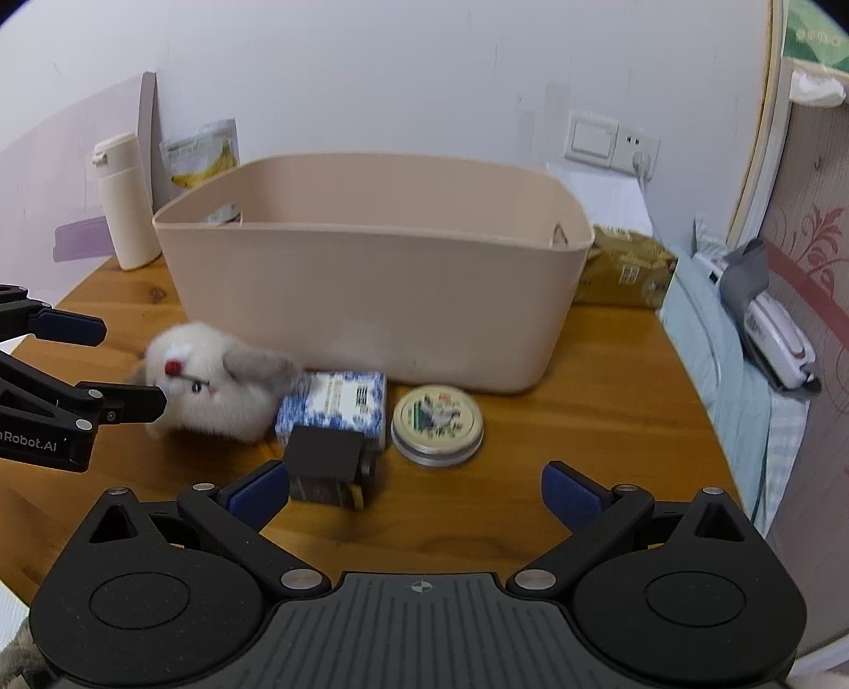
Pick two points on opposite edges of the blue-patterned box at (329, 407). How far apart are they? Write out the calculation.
Actual span ≈ 6.4 cm
Opposite edges: (280, 404), (385, 411)
Span in the image = √((385 − 280)² + (411 − 404)²) = 105 px
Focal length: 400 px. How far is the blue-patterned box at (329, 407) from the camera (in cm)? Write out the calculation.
Depth = focal length × actual span ÷ span in the image = 400 × 6.4 ÷ 105 = 24.4 cm
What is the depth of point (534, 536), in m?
0.194
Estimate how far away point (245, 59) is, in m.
0.485
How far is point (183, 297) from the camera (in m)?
0.241
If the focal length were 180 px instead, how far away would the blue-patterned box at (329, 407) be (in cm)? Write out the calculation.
Depth = focal length × actual span ÷ span in the image = 180 × 6.4 ÷ 105 = 11.0 cm
